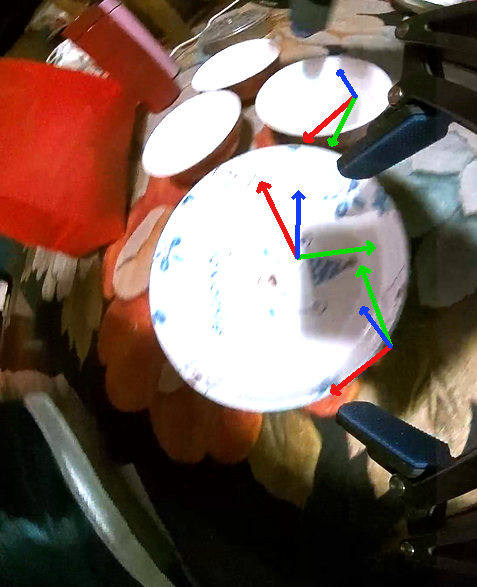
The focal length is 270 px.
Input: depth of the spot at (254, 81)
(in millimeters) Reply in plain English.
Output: Looking through the camera, the spot at (254, 81) is about 213 mm away.
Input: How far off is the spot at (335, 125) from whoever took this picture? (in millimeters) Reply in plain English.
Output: Judging by eye, the spot at (335, 125) is 191 mm from the camera.
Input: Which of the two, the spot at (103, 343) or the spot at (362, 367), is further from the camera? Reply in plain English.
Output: When the spot at (103, 343) and the spot at (362, 367) are compared by camera distance, the farther is the spot at (103, 343).
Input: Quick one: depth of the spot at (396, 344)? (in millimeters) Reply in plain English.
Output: Relative to the camera, the spot at (396, 344) sits at a depth of 155 mm.
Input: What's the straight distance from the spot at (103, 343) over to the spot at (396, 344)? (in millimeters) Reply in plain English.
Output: Measured point to point, the spot at (103, 343) and the spot at (396, 344) are 293 mm apart.
